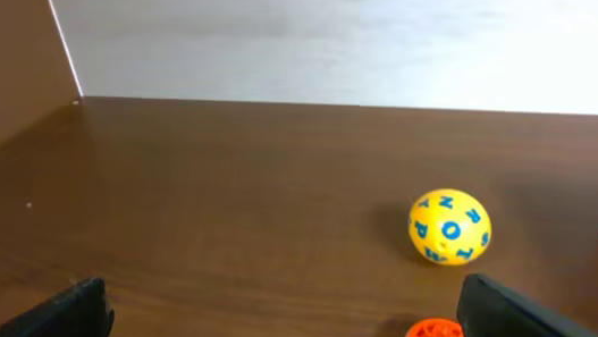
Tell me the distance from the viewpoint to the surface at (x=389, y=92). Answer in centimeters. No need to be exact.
60

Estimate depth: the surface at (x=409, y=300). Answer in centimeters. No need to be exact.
30

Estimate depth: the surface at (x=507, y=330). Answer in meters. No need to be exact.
0.08

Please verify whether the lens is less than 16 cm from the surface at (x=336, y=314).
no

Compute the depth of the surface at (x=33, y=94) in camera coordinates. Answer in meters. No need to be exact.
0.60

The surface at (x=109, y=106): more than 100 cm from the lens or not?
no

